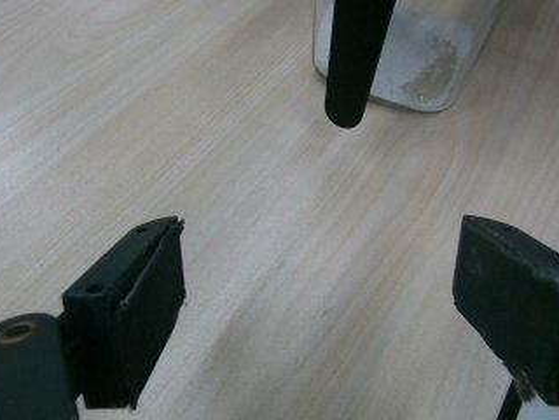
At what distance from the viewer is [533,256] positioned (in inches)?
2.87

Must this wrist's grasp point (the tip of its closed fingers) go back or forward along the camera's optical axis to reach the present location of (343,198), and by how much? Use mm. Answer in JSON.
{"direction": "forward", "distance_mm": 40}

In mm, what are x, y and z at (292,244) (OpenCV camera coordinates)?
(5, 13, 144)

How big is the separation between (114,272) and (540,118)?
0.615ft

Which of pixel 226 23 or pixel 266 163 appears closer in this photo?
pixel 266 163

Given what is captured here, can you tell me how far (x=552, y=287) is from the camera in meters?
0.065

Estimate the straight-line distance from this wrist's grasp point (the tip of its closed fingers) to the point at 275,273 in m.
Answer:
0.033

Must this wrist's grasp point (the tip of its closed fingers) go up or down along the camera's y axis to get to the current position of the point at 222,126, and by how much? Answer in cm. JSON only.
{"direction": "up", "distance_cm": 4.6}

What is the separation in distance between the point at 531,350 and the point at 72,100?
0.207m

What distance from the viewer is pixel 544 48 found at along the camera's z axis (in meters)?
0.193

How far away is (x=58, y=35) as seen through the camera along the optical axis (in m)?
0.215

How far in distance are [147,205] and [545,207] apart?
15.9 cm

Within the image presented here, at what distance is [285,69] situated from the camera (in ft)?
0.634

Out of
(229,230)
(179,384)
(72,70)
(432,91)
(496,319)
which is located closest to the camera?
(496,319)

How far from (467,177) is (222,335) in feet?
0.377

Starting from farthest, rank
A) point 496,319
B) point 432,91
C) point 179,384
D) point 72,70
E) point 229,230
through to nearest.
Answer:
point 72,70 → point 432,91 → point 229,230 → point 179,384 → point 496,319

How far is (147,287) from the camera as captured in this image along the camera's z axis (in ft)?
0.251

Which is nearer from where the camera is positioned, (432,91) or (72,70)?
(432,91)

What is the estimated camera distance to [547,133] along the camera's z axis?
0.164m

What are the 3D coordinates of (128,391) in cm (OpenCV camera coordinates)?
(-2.7, 3.2, 6.8)

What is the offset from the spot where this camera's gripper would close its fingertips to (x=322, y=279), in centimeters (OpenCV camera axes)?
(0.3, 1.7, 2.3)

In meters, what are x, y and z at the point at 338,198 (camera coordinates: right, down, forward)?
(0.024, -0.005, 0.153)

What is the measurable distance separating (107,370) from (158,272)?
0.072 feet

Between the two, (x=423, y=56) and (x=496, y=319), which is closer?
(x=496, y=319)

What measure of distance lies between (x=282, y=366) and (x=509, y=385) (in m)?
0.071

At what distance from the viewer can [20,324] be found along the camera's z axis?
64 millimetres

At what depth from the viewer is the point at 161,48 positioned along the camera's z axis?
206mm
